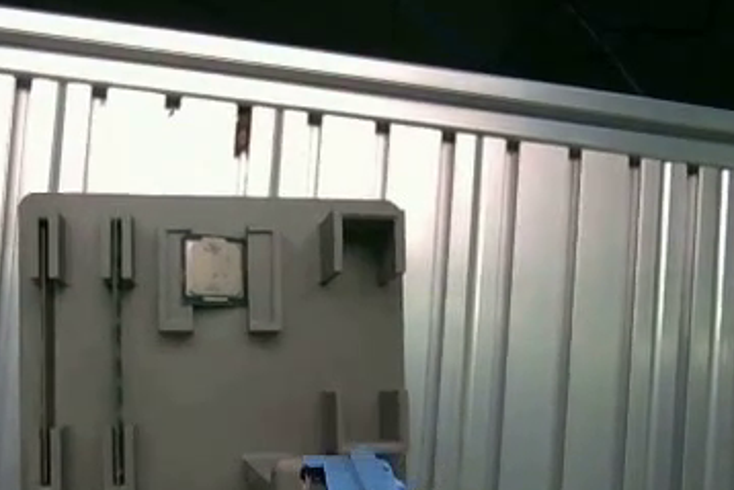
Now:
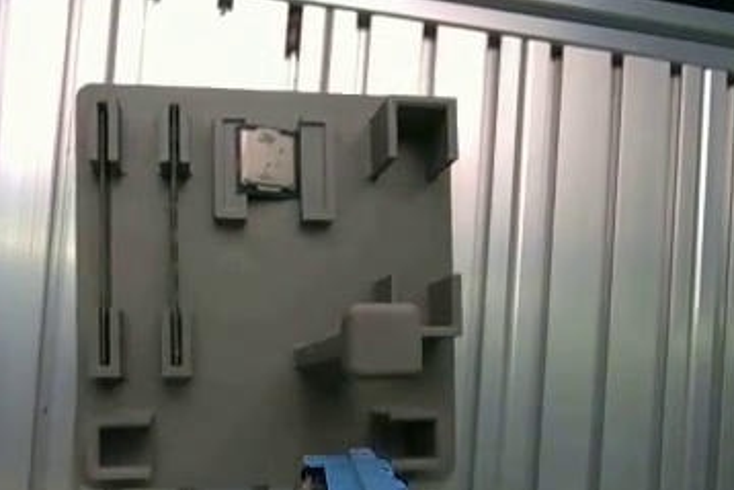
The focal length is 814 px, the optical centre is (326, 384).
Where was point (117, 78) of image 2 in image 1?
[62, 185]
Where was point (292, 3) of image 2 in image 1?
[241, 104]
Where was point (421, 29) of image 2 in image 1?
[373, 127]
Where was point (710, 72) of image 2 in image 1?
[670, 164]
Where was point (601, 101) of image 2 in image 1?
[559, 192]
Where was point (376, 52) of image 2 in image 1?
[327, 149]
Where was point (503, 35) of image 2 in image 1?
[457, 132]
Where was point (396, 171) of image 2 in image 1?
[346, 276]
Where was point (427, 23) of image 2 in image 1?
[379, 121]
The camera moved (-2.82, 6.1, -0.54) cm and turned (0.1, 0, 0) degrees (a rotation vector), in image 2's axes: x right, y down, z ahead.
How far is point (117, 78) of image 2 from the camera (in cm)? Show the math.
Match in image 1: (62, 185)
Lens distortion: small
Without the rotation = (62, 185) rotated by (-0.1, 0, 0) degrees = (62, 187)
Shift in y = 187 - 78 = 109 px
Pixels from centre = 187 - 384 = -197 px
Depth = (focal length · move down - pixels from centre · move ahead) / shift = (814 · 6.1 - (-197) · (-0.54)) / 109 = (4965.4 - 106.38) / 109 = 4859.02 / 109 = 44.6 cm
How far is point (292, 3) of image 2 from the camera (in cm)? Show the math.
Match in image 1: (241, 104)
Lens distortion: small
Without the rotation = (241, 104) rotated by (-0.1, 0, 0) degrees = (241, 106)
Shift in y = 106 - 3 = 103 px
Pixels from centre = 106 - 384 = -278 px
Depth = (focal length · move down - pixels from centre · move ahead) / shift = (814 · 6.1 - (-278) · (-0.54)) / 103 = (4965.4 - 150.12) / 103 = 4815.28 / 103 = 46.8 cm
